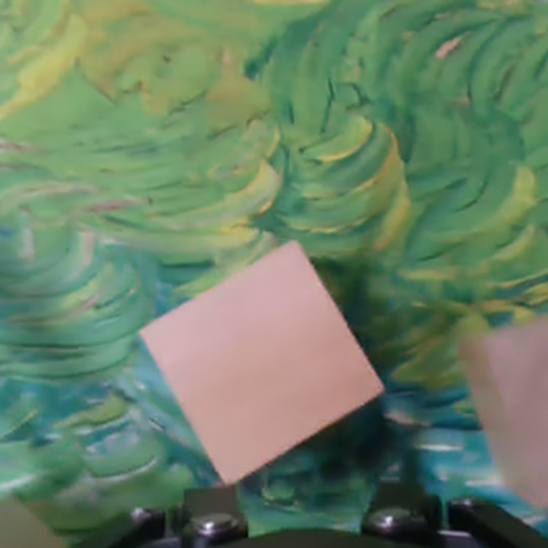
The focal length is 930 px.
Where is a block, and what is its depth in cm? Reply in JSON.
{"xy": [257, 352], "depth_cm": 30.4}
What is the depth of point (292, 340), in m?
0.305
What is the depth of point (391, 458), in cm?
35.5
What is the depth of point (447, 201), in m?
0.370
